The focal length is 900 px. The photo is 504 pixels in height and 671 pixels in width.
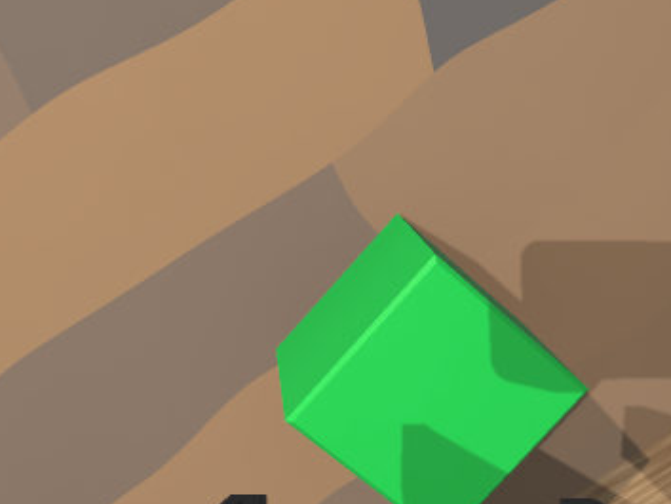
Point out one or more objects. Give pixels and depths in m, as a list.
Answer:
- cube (421, 381): 0.188 m

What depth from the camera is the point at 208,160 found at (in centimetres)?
21.9

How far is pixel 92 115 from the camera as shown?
21.4cm

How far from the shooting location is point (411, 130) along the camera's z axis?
223 mm

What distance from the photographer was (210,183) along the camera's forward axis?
22.0 centimetres

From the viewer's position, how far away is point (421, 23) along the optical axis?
0.712 feet

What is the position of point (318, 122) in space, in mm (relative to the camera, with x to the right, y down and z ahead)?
(-4, -32, 220)

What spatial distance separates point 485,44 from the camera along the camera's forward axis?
0.220m

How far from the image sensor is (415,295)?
0.183m

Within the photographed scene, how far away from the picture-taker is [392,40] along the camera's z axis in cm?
21.7

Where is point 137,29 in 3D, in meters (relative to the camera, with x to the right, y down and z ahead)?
(-0.046, -0.052, 0.210)
